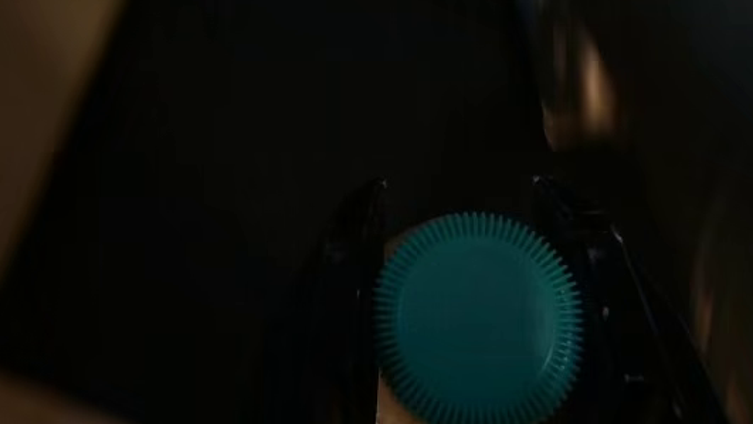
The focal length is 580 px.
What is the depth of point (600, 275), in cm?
8.0
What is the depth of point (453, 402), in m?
0.074
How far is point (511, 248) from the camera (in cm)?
8.1
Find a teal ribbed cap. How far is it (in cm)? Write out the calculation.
Position in the image: (477, 324)
Edge pixels: (376, 326), (580, 326)
Size in the image = 580 - 376 = 204 px
Actual size ~ 2.7 cm
Distance from the camera = focal length * actual size / size in the image = 580 * 2.7 / 204 = 7.7 cm
